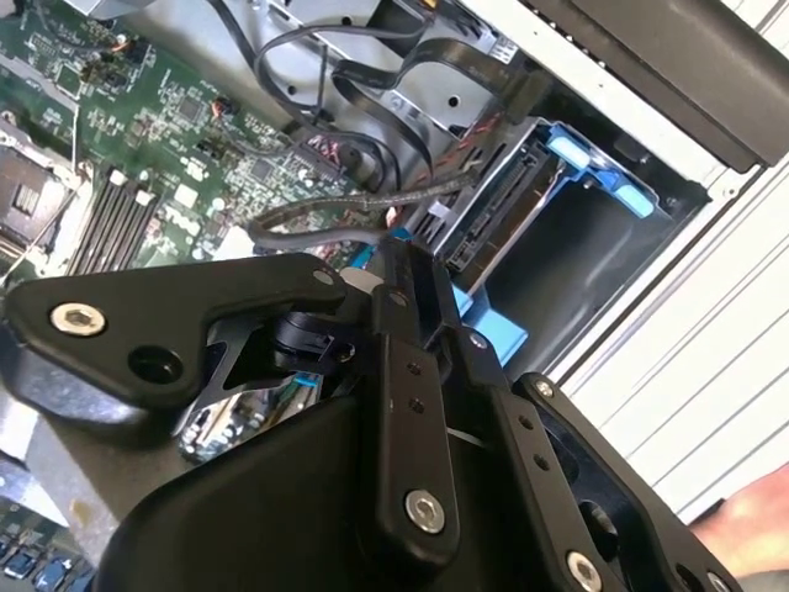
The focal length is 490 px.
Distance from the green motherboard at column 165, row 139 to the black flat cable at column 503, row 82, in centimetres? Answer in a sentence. In the real scene, the black flat cable at column 503, row 82 and the green motherboard at column 165, row 139 are separated by 27.2 cm, point to point.
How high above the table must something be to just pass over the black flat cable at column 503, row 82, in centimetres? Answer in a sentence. Measured up from the table, the highest point of the black flat cable at column 503, row 82 is at 18.5 cm.
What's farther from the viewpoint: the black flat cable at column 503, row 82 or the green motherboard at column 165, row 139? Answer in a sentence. In this photo, of the black flat cable at column 503, row 82 and the green motherboard at column 165, row 139, the more distant one is the green motherboard.
